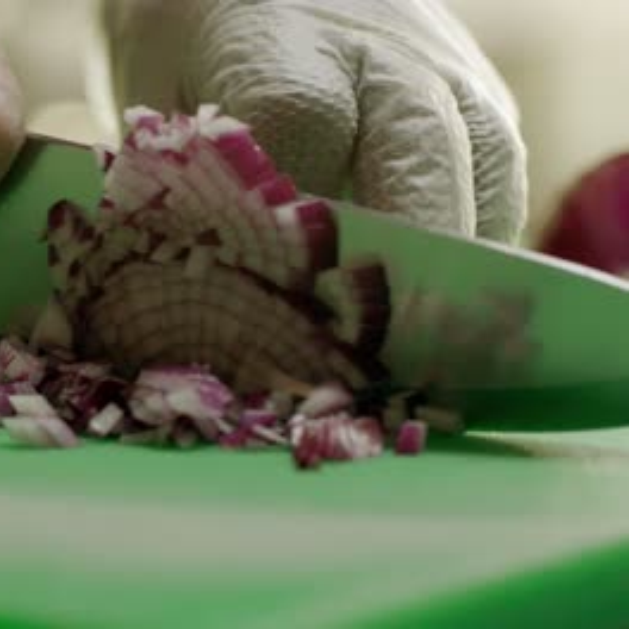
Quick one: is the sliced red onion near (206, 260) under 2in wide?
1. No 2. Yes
1
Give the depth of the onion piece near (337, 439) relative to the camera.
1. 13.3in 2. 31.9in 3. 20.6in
3
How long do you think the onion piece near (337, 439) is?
0.7in
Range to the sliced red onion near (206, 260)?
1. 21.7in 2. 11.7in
1
